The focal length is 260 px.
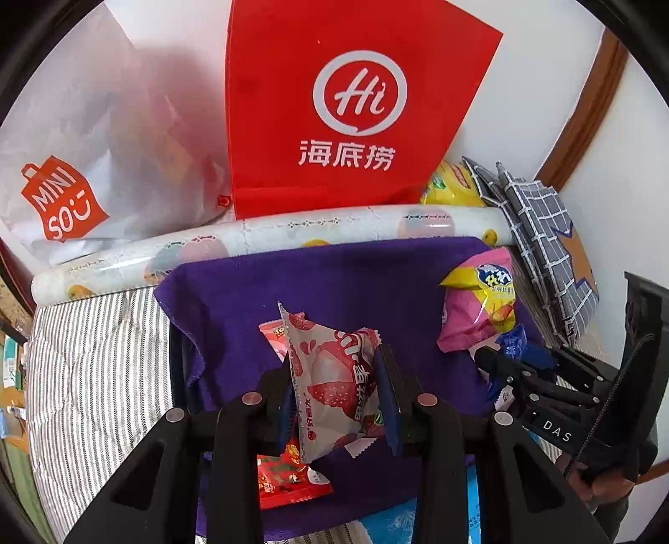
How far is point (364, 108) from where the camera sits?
0.606 feet

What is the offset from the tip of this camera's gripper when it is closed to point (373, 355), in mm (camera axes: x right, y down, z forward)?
(15, -3, -18)

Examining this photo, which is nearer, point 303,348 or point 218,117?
point 303,348

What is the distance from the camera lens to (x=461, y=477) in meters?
0.042

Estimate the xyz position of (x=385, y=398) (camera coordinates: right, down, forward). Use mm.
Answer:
(16, 39, 82)

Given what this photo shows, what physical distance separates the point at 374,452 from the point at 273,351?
11.1 cm

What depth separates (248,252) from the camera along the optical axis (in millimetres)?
203

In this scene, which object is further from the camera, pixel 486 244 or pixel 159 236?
pixel 486 244

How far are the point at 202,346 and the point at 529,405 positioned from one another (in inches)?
8.50

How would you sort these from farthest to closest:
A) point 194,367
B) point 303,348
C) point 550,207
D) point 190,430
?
1. point 550,207
2. point 194,367
3. point 303,348
4. point 190,430

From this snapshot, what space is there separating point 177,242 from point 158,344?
89 mm

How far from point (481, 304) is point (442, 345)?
52mm

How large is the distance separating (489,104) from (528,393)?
0.435 metres

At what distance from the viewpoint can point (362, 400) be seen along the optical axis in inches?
3.93

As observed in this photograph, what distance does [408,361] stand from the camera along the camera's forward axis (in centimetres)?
21.0

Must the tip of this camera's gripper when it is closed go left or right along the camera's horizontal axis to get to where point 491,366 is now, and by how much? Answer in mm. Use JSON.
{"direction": "right", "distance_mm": 113}

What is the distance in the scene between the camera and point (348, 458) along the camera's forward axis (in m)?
0.154

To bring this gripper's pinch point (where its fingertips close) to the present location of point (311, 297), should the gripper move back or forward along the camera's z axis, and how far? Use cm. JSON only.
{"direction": "forward", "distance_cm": 9.5}

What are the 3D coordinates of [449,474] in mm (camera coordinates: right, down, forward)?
(25, 44, 44)

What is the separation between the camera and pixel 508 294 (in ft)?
0.650

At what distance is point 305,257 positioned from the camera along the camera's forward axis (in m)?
0.219

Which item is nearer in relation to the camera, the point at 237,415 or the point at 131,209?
the point at 237,415

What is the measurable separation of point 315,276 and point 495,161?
1.501 feet

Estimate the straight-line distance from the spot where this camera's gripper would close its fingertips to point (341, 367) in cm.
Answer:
3.0

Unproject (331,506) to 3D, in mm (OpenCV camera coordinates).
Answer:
(-5, 143, 120)

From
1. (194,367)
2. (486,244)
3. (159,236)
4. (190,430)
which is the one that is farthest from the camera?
(486,244)

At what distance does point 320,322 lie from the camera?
0.215m
